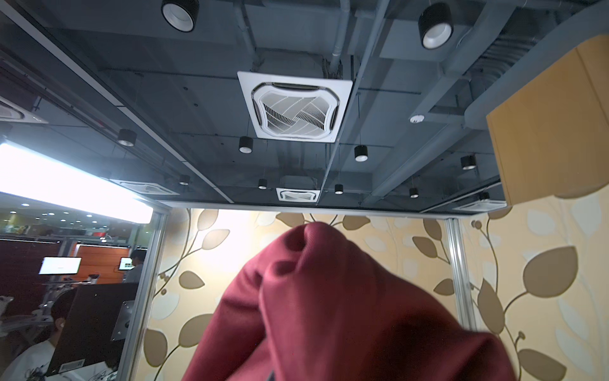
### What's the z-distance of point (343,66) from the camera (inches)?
83.0 in

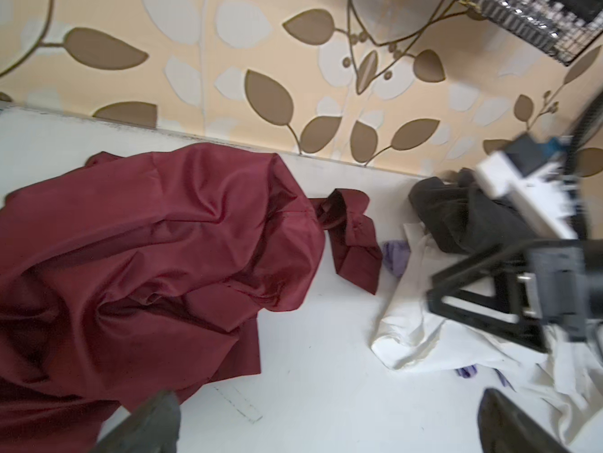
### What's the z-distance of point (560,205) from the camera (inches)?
8.8 in

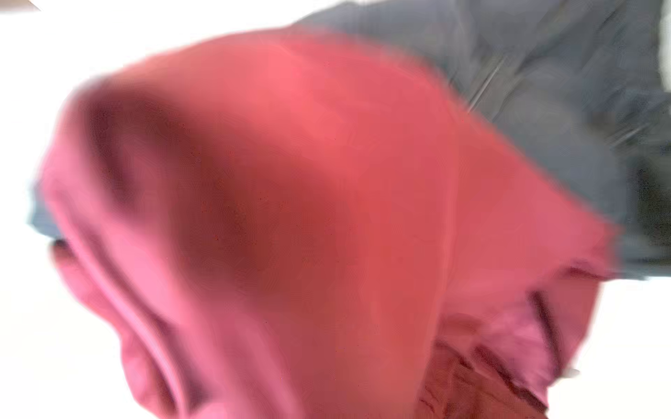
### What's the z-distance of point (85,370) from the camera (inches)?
10.3 in

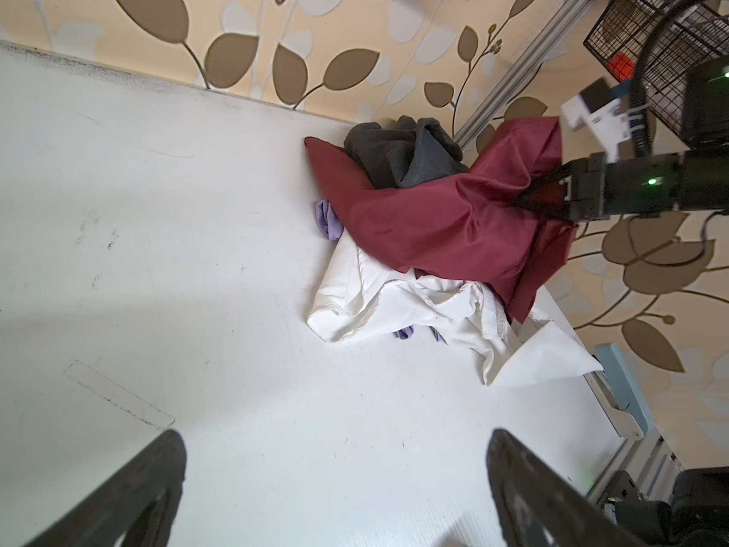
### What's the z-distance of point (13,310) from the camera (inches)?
8.3 in

